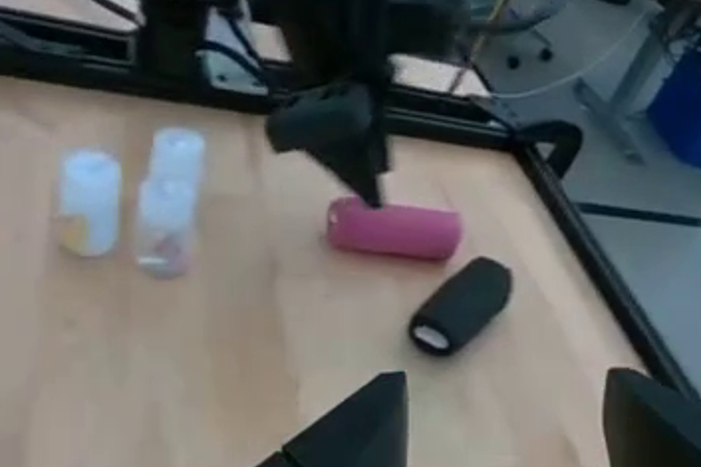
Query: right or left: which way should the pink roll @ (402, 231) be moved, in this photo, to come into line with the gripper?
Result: right
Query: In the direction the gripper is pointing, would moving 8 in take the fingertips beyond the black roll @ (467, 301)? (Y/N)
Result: N
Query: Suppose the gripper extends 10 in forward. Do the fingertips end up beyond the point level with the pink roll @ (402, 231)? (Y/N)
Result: N
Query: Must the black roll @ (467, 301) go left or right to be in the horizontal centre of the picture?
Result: left
